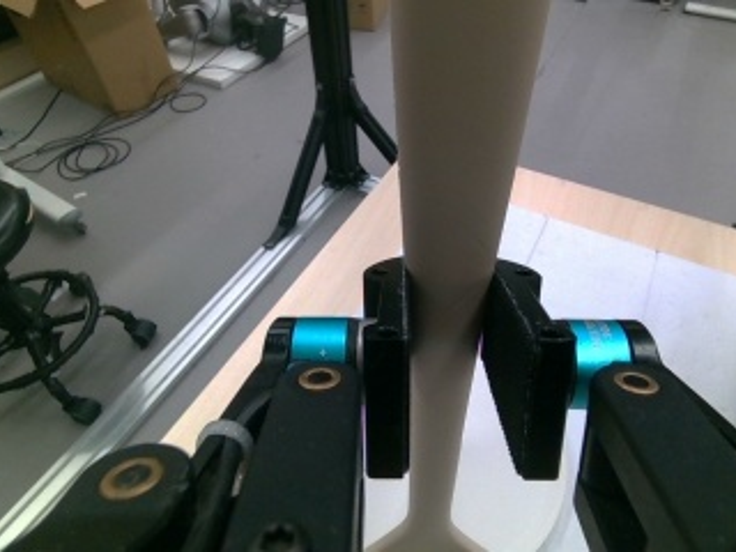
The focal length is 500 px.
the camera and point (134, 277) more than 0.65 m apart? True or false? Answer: True.
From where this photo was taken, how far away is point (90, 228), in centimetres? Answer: 151.9 cm.
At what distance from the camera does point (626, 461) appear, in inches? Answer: 2.3 in.
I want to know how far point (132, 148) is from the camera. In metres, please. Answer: 1.787 m.
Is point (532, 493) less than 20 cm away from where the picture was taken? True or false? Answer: False.
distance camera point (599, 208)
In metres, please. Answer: 0.600 m.
